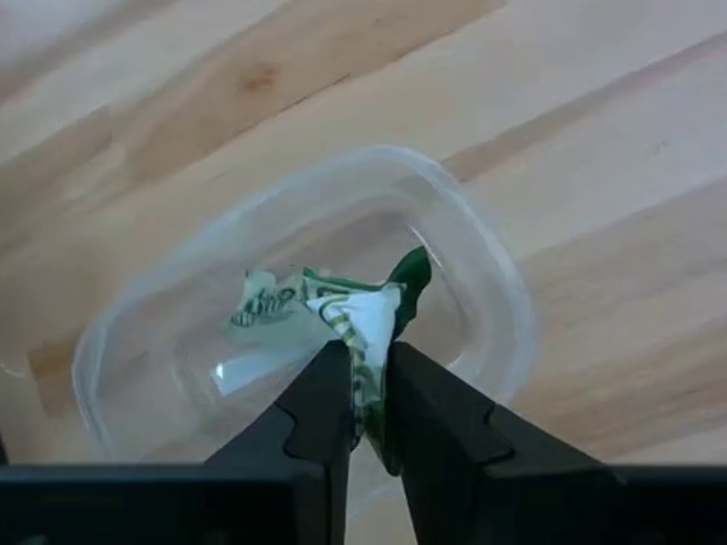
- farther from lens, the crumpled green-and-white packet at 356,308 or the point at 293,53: The point at 293,53
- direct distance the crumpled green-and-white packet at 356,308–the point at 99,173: 0.205 metres
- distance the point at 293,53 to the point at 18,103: 0.153 metres
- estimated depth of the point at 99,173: 0.248 metres
